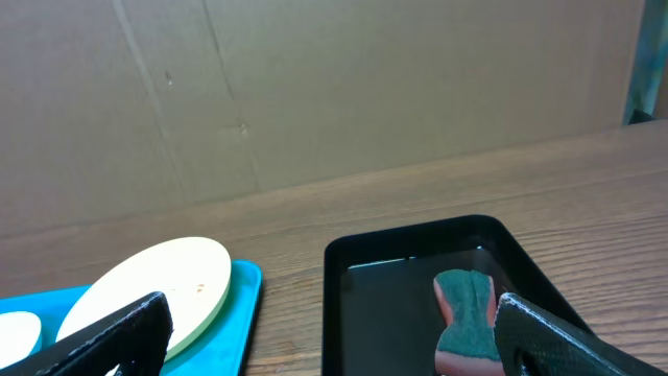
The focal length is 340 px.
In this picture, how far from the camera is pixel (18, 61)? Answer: 56.1 centimetres
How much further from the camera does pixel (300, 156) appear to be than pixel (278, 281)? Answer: 22.3 centimetres
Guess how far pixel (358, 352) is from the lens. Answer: 28.8 centimetres
